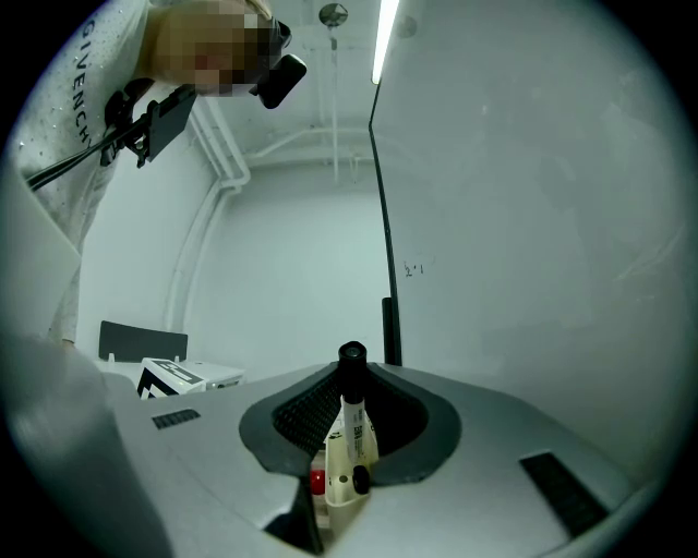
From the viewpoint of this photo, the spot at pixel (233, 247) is one hundred fifty-eight centimetres away.
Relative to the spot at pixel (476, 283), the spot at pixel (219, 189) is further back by one hundred thirty-nine centimetres.
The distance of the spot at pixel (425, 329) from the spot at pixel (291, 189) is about two hundred eighteen centimetres.
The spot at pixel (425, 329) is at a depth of seventeen centimetres.
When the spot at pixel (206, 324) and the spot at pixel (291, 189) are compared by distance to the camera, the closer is the spot at pixel (206, 324).
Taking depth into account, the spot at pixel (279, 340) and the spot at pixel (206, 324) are eighty-five centimetres apart.
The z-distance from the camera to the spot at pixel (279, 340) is one hundred thirty-six centimetres.
